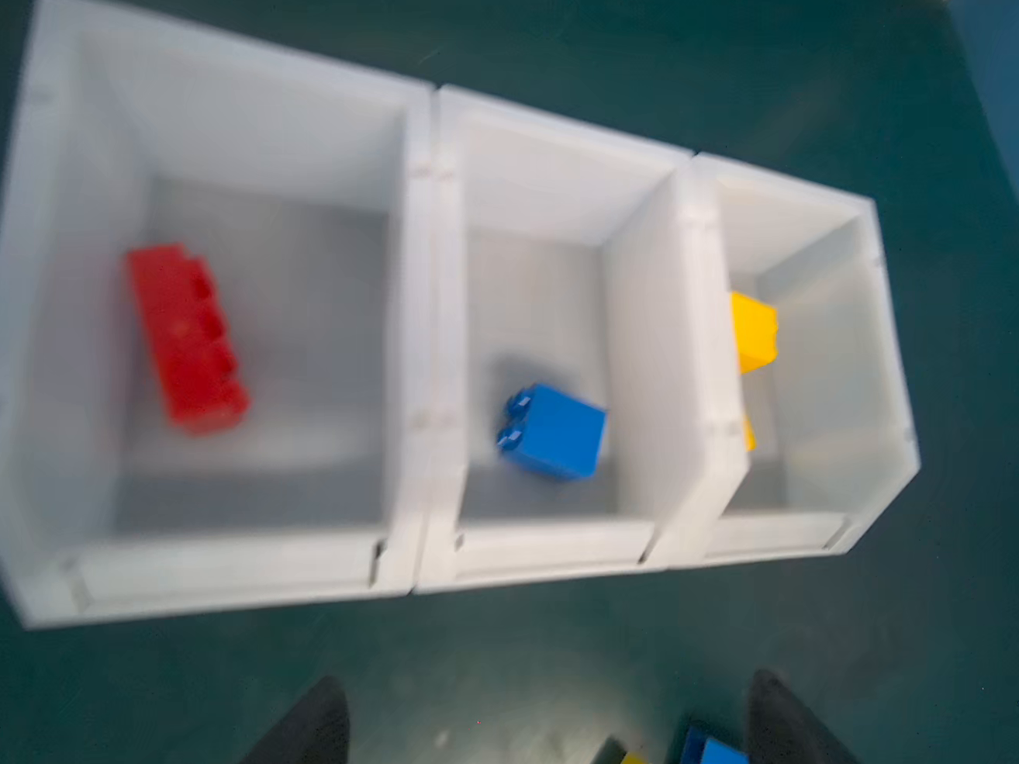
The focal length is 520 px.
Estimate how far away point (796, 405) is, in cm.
30.9
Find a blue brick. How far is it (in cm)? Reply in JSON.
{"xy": [551, 433], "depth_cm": 23.3}
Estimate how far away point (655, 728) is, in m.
0.260
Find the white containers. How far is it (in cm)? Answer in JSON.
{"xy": [423, 333], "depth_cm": 17.9}
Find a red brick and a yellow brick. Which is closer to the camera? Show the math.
Red brick: at (184, 341), depth ≈ 19.5 cm
Yellow brick: at (751, 333), depth ≈ 29.3 cm
Comparison: 19.5 < 29.3
Closer: red brick
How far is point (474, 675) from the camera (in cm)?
23.4
